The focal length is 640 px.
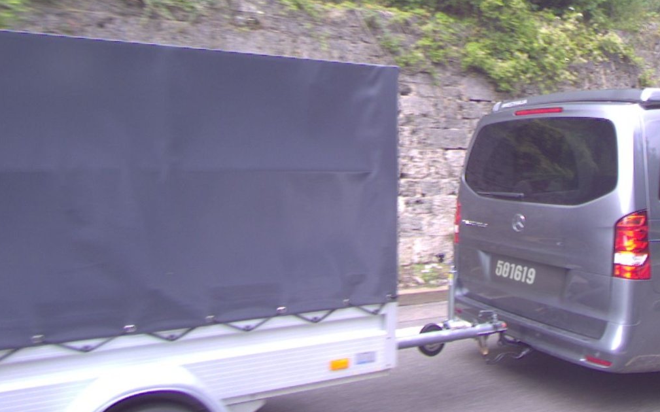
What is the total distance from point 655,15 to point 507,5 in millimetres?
4070

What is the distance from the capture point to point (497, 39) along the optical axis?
887 cm

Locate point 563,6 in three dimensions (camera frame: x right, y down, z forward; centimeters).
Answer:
(373, -305, 973)

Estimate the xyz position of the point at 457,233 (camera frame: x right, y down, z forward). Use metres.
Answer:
(0.57, 0.12, 2.84)

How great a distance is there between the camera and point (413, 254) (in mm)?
2767

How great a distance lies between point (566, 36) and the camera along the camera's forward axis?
371 inches

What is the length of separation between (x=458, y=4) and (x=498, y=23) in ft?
2.07

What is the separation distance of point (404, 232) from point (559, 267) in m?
0.90

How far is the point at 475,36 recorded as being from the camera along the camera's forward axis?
8706 mm

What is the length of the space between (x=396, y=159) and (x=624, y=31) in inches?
354

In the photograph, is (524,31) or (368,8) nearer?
(368,8)

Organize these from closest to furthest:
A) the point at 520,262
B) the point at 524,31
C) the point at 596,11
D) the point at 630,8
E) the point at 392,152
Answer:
the point at 392,152
the point at 520,262
the point at 524,31
the point at 596,11
the point at 630,8

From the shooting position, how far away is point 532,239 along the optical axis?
10.2ft

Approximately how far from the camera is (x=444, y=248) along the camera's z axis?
2917mm

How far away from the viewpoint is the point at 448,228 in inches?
112

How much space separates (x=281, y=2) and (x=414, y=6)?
6.25 ft

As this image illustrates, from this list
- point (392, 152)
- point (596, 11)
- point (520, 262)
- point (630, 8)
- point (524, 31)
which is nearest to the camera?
point (392, 152)

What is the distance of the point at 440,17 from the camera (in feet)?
27.9

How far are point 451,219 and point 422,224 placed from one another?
15 centimetres

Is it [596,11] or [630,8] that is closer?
[596,11]

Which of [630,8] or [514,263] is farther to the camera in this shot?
[630,8]

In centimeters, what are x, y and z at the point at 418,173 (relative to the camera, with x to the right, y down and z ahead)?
(41, -14, 287)

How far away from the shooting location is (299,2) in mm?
7756
